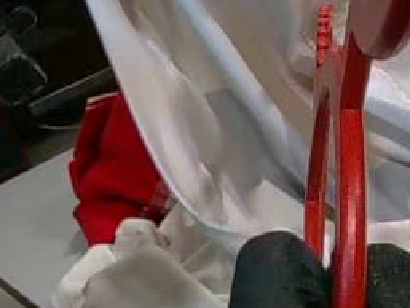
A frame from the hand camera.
| the spot at pixel <179, 248> ↔ the spot at pixel <174, 230> distance (centimeters) | 2 |
| farther target (the spot at pixel <174, 230>, the spot at pixel <358, 147>) | spot at pixel <174, 230> |
| the spot at pixel <179, 248> depth value (centimeters) | 40 |
| camera-to-spot at pixel <329, 286> distance (centimeters) | 8 |
| estimated 3D distance, the spot at pixel <329, 286> to the spot at pixel <358, 147> (centimeters) | 2 |
| spatial distance the spot at pixel <12, 291> to the spot at pixel <165, 230> (centimeters) | 18 |
| the spot at pixel <12, 291> depth from viewpoint (centimeters) | 52 |
| the spot at pixel <123, 202> z distance from camera (centimeters) | 51 |
